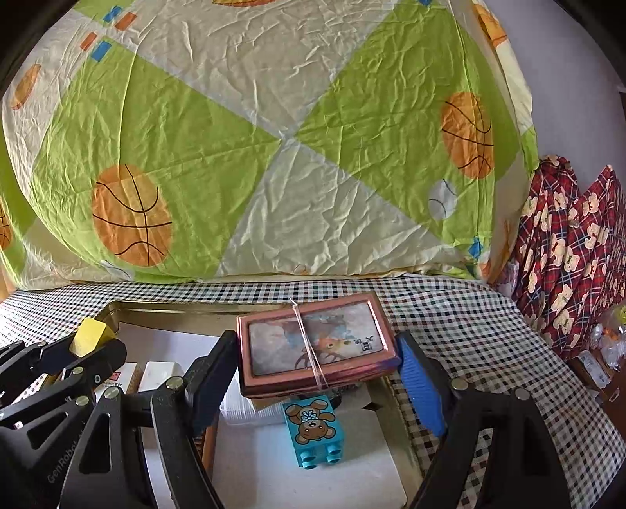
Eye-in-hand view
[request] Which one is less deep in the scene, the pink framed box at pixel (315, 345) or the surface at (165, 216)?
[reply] From the camera's viewpoint, the closer of the pink framed box at pixel (315, 345) and the surface at (165, 216) is the pink framed box at pixel (315, 345).
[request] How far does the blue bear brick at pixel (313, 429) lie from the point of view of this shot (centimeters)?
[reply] The z-distance from the camera to the blue bear brick at pixel (313, 429) is 12.2 centimeters.
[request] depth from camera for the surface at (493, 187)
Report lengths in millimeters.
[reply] Along the camera's viewing axis, the surface at (493, 187) is 330 millimeters out.
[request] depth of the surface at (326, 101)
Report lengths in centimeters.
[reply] From where the picture was taken, the surface at (326, 101) is about 26.0 centimeters away.
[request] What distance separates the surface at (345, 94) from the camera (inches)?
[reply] Along the camera's viewing axis, the surface at (345, 94) is 10.2 inches out.
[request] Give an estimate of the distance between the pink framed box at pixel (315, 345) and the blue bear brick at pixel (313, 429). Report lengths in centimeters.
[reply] Measured point to point, the pink framed box at pixel (315, 345) and the blue bear brick at pixel (313, 429) are 6.5 centimeters apart.
